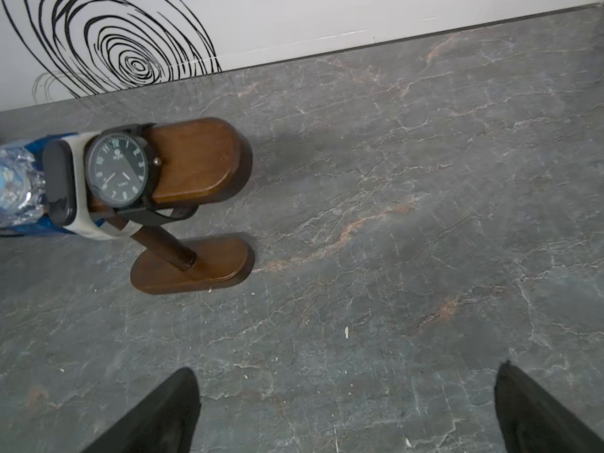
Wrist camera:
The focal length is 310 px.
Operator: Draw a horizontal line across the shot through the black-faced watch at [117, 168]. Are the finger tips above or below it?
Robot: below
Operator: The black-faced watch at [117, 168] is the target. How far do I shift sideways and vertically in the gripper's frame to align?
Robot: 13.0 centimetres left, 2.9 centimetres up
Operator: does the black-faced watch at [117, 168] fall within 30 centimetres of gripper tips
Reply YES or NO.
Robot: YES
